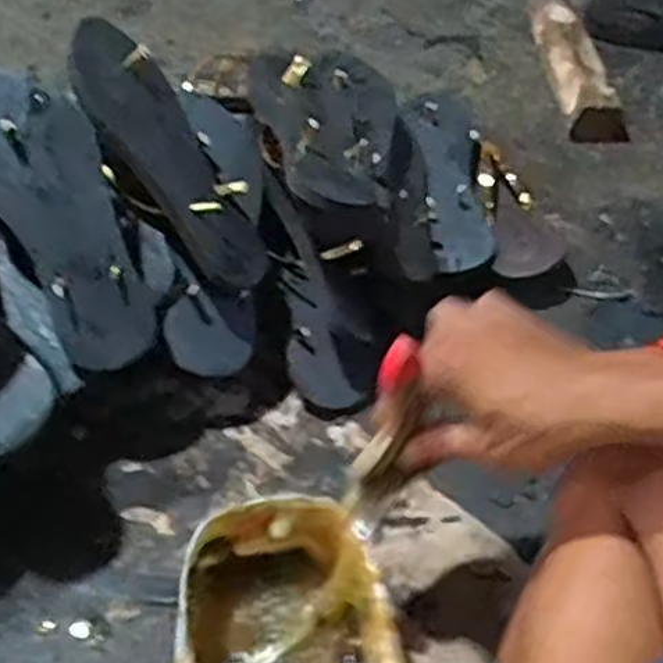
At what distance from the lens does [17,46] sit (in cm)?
111.3

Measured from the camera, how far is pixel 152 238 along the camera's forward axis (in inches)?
26.77

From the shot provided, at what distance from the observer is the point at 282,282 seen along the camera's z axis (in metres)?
0.763

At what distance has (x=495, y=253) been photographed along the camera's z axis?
80.2 centimetres

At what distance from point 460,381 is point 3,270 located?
0.381 meters

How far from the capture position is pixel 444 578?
2.116 feet

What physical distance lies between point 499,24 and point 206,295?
26.37 inches

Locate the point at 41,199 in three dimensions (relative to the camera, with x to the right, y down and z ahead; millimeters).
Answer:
(-210, -95, 627)

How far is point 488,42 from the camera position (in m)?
1.117

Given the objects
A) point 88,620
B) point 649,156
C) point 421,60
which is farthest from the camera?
point 421,60

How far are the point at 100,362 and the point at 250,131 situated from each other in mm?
250

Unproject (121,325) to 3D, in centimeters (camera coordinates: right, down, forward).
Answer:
(-15.3, -0.4, 63.7)

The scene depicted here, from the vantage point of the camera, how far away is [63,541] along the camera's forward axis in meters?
0.670

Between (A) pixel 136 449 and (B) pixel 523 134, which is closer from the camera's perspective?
(A) pixel 136 449

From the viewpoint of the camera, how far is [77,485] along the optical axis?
0.691 metres

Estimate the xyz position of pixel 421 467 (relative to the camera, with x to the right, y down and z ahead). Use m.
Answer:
(0.055, 0.082, 0.533)

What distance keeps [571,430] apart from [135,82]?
0.433m

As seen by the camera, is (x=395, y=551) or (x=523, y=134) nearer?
(x=395, y=551)

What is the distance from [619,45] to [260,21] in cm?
47.5

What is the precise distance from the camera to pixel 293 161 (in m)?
0.662

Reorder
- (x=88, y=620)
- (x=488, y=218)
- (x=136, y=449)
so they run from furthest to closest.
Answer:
(x=488, y=218) > (x=136, y=449) > (x=88, y=620)

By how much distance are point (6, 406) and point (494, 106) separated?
0.681 metres

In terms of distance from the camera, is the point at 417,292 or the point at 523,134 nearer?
the point at 417,292
